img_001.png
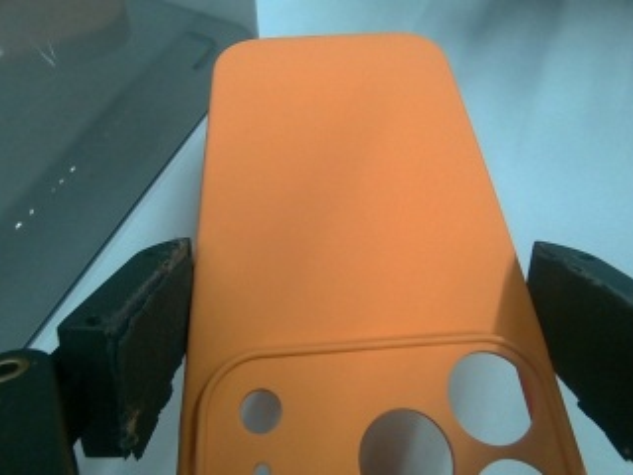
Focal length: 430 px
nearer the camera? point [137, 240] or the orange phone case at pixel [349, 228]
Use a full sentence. When point [137, 240] and the orange phone case at pixel [349, 228] are compared by distance to the camera, the closer is the orange phone case at pixel [349, 228].
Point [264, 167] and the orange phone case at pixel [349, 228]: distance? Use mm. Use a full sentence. The vector from point [264, 167] to the orange phone case at pixel [349, 228] has a length of 25 millimeters.
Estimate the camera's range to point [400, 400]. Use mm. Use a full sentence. From the viewpoint of this photo, point [400, 400] is 70 millimeters away.
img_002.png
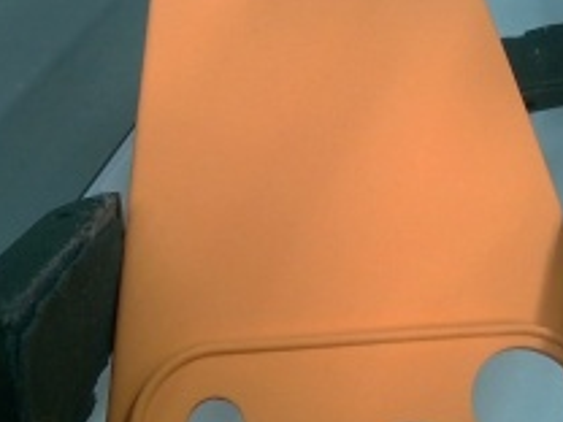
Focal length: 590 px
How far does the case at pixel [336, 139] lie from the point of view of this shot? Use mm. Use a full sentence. The estimated depth of the case at pixel [336, 139] from the camera is 97 millimeters.
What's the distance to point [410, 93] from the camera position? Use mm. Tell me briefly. Measured from the camera, point [410, 93] is 102 millimeters away.
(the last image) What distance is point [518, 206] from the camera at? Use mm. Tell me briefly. Measured from the camera, point [518, 206] is 91 millimeters away.
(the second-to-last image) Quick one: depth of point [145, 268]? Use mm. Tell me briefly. Point [145, 268] appears at a camera distance of 76 millimeters.
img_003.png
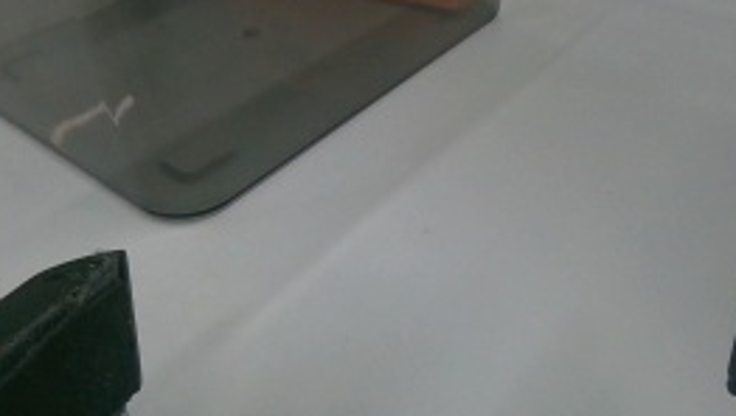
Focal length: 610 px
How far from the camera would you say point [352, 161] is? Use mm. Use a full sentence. Seen from the camera, point [352, 161] lies at a depth of 230 millimeters.
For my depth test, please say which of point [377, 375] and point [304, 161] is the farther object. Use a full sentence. Of point [377, 375] and point [304, 161], the more distant from the viewpoint is point [304, 161].
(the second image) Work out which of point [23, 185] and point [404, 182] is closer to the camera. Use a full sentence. Out of point [23, 185] and point [404, 182], closest to the camera is point [404, 182].
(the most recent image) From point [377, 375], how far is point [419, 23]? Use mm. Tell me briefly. Going straight from point [377, 375] to point [419, 23] covers 160 millimeters.
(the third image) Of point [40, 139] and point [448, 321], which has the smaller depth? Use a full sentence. Of point [40, 139] and point [448, 321], the camera is closer to point [448, 321].
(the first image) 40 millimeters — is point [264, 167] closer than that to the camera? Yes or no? No
